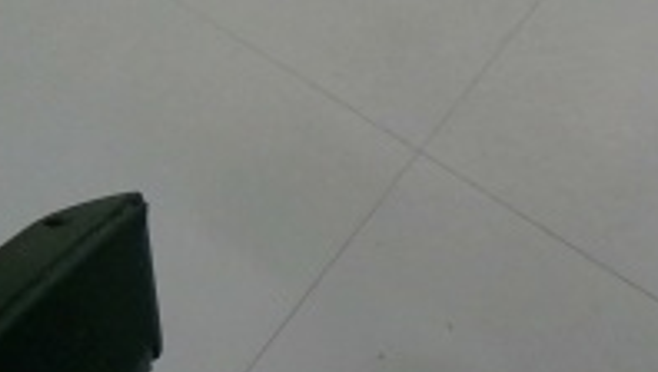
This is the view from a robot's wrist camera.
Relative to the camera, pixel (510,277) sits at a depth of 0.183 m.
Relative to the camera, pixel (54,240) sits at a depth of 0.082 m.
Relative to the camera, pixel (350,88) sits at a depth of 0.213 m.
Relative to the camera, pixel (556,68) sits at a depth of 0.204 m.
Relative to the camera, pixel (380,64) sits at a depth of 0.215 m.
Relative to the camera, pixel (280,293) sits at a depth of 0.193 m.
